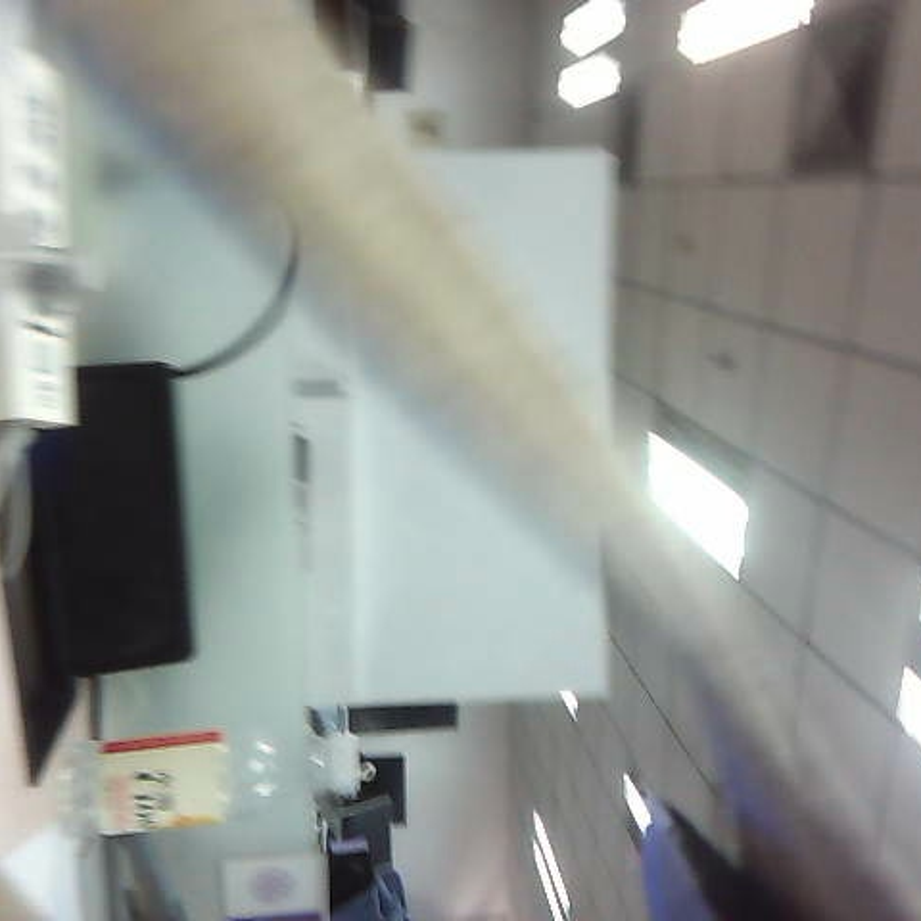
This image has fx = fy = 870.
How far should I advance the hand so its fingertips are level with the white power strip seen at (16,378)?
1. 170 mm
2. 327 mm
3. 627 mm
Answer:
2
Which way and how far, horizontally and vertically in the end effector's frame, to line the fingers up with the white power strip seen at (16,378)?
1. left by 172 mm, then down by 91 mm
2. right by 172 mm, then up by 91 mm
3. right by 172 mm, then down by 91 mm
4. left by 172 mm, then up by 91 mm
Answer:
1
